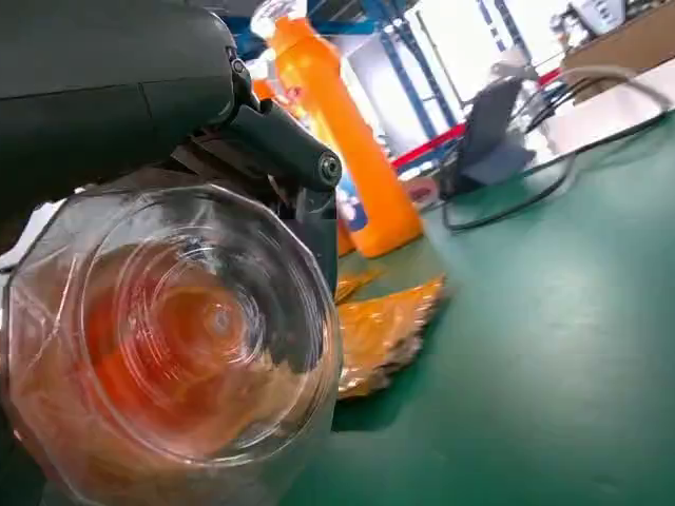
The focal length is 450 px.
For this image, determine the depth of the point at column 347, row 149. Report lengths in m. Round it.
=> about 0.43 meters
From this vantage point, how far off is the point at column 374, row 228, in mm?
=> about 428 millimeters
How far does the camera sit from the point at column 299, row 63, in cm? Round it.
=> about 43 centimeters
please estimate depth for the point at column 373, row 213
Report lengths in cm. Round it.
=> about 43 centimeters
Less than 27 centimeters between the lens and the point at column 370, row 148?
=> no
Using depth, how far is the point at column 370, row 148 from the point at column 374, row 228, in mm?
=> about 76 millimeters
